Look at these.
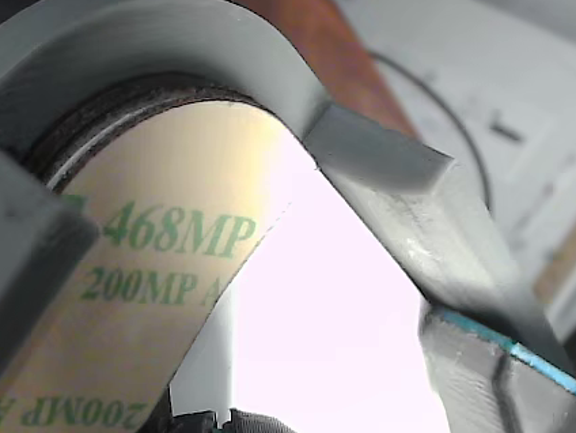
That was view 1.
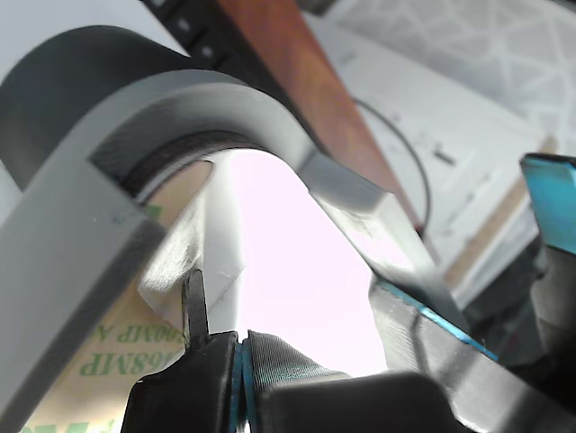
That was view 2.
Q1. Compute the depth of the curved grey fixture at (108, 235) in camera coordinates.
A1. 0.085 metres from the camera.

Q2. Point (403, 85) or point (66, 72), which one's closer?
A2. Going with point (66, 72).

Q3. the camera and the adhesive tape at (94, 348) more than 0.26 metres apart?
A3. No.

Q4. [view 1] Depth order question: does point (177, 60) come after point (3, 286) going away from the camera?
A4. Yes.

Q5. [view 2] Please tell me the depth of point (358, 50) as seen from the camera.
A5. About 1.973 metres from the camera.

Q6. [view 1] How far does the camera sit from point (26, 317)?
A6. 0.077 metres, roughly.

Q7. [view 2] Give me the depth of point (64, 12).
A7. Somewhere near 0.131 metres.

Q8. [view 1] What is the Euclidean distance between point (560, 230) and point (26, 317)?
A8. Close to 1.585 metres.

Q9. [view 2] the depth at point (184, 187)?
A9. About 0.104 metres.

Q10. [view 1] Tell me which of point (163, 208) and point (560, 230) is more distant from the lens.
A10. The farther one is point (560, 230).

